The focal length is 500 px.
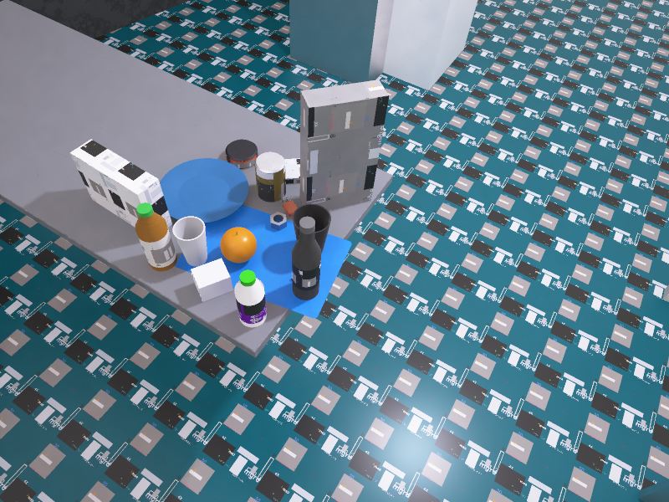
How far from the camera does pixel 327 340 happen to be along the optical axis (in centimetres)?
204.1

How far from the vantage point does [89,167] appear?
1111mm

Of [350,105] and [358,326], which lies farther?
[358,326]

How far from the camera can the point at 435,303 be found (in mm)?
2182

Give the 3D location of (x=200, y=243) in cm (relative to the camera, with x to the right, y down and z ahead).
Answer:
(-29.0, -1.7, 107.4)

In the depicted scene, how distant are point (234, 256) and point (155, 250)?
165 mm

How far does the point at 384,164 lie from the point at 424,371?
1.19 metres

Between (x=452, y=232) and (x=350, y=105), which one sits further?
(x=452, y=232)

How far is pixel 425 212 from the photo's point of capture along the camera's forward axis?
8.200 feet

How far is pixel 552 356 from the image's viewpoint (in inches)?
81.13

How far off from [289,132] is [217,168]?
0.25 meters

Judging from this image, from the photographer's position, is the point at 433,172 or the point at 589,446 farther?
the point at 433,172

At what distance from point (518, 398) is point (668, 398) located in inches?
24.13

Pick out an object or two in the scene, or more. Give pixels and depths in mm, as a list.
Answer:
- can [270,176]: 1195 mm
- box [118,182]: 1072 mm
- nut [280,217]: 1229 mm

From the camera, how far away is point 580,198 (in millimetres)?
2626

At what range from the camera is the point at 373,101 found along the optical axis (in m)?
1.04

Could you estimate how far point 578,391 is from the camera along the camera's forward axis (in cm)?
197.4

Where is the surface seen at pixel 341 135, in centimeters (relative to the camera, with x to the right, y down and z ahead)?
(1.5, -25.2, 108.3)
